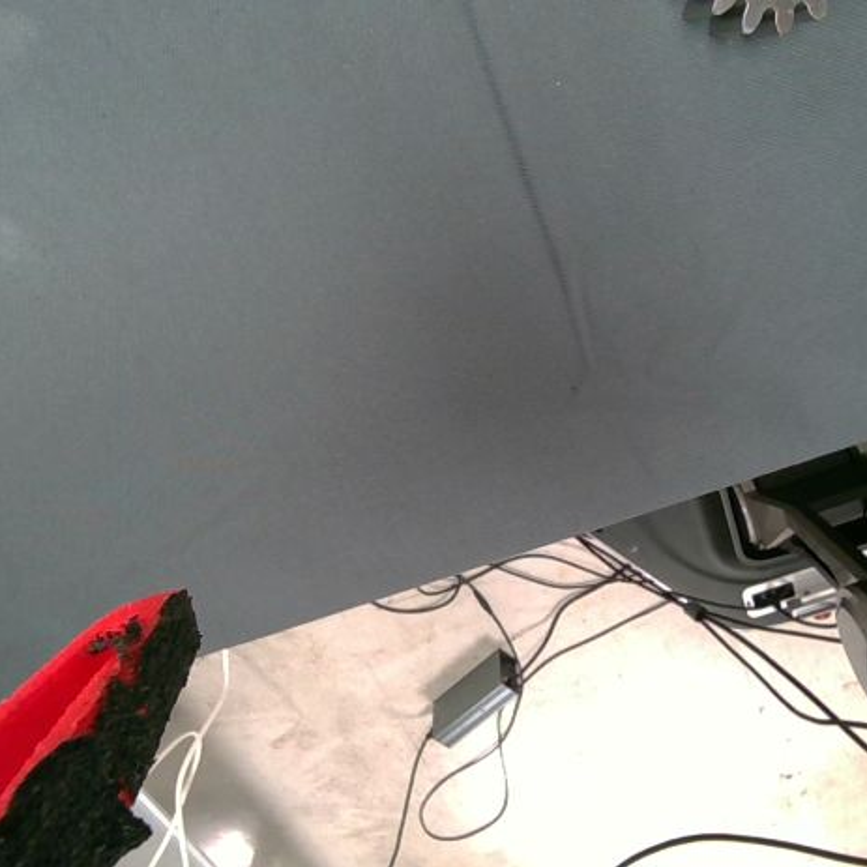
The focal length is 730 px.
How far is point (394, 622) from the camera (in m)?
1.496
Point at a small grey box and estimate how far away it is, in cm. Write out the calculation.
Position in the image: (474, 699)
Endpoints: (430, 734), (518, 663)
Apparent span = √((518 - 430)² + (734 - 663)²) = 113 px
Physical span ≈ 24.5 cm
Distance from the camera = focal length × physical span / apparent span = 730 × 24.5 / 113 = 158.3 cm
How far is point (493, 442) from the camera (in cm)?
29.1
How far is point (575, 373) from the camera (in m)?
0.278
